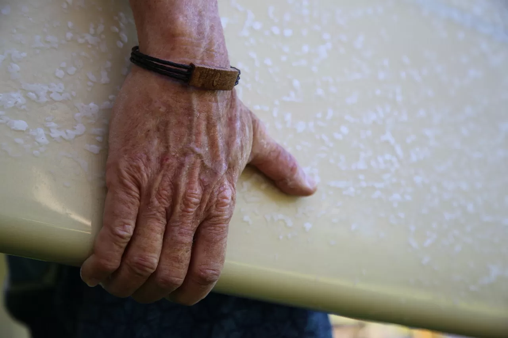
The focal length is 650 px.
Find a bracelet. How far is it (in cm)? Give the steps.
Location: (189, 72)
Opposite edges: (130, 59), (237, 83)
Apparent size = √((237 - 130)² + (83 - 59)²) = 110 px
True size ≈ 6.6 cm
Depth = focal length × true size / apparent size = 650 × 6.6 / 110 = 39.0 cm
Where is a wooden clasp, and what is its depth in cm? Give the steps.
Location: (212, 77)
Opposite edges: (190, 75), (235, 79)
Apparent size = √((235 - 190)² + (79 - 75)²) = 45 px
True size ≈ 2.8 cm
Depth = focal length × true size / apparent size = 650 × 2.8 / 45 = 40.4 cm
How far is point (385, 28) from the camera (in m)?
0.56
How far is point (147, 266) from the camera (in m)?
0.38
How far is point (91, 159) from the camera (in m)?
0.39
